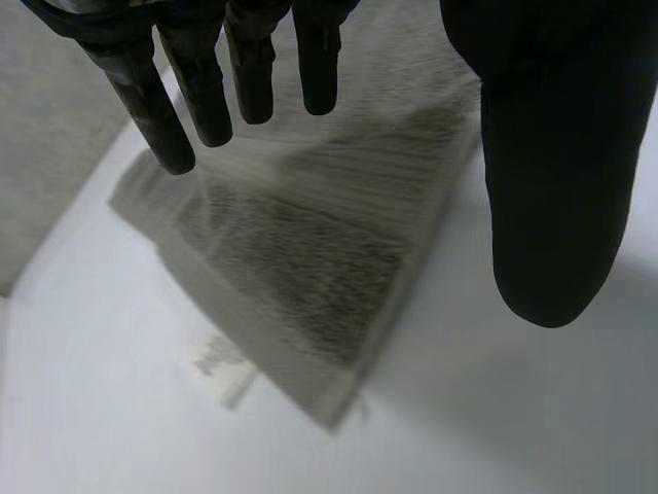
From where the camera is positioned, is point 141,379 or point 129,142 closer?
point 141,379

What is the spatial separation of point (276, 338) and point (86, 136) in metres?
0.60

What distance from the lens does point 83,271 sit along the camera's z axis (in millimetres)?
398

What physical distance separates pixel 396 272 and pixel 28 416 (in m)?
0.34

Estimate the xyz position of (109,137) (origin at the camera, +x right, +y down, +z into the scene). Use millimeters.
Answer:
(-343, -176, 623)

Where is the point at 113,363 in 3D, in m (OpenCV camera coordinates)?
(-0.139, 0.073, 0.257)

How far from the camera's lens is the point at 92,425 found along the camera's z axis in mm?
239

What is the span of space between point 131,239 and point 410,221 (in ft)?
0.94

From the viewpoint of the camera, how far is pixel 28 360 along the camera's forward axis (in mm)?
385

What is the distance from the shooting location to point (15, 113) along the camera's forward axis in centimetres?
55.2

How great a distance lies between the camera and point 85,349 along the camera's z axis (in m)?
0.30

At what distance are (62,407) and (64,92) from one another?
0.49 meters

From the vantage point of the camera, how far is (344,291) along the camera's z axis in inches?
6.12

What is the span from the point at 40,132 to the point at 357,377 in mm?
646

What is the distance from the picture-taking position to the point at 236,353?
18.1 cm

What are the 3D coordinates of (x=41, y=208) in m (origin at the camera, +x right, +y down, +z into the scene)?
(-0.434, -0.063, 0.602)

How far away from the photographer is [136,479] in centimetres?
18.6

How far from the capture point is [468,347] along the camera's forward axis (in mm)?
115

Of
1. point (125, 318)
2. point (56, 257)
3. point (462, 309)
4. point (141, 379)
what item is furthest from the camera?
point (56, 257)

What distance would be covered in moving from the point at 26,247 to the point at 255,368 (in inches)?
24.22

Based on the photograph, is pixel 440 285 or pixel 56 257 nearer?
pixel 440 285

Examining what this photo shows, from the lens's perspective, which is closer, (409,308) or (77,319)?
(409,308)

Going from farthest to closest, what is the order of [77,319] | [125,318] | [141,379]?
[77,319] > [125,318] > [141,379]
